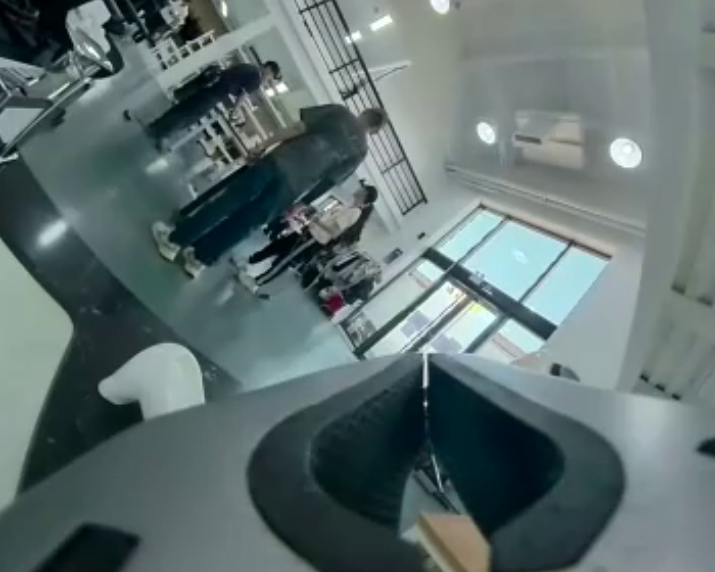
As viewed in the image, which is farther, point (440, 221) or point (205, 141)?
point (440, 221)

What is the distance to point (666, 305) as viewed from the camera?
6.121 ft

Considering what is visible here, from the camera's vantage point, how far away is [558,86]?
12.966 ft

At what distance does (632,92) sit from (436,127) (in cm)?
432.7

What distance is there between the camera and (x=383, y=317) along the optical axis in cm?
655.9

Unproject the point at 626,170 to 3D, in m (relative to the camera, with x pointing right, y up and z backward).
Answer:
(4.714, 1.801, -3.871)

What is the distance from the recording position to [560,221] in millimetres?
4972

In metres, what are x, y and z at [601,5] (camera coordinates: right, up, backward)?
(3.434, 3.903, -2.296)

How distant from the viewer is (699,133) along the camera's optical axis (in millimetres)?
821

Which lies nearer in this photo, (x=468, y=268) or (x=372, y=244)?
(x=468, y=268)

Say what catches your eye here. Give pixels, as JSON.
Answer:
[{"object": "soap dish", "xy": [152, 378]}]

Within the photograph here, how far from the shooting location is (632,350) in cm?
251.0

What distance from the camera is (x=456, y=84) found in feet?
19.188

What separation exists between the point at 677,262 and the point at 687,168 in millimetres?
876

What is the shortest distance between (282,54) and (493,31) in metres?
4.249

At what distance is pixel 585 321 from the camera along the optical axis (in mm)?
3881

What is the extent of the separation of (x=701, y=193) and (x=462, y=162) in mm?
6314

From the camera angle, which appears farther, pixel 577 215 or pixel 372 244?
pixel 372 244
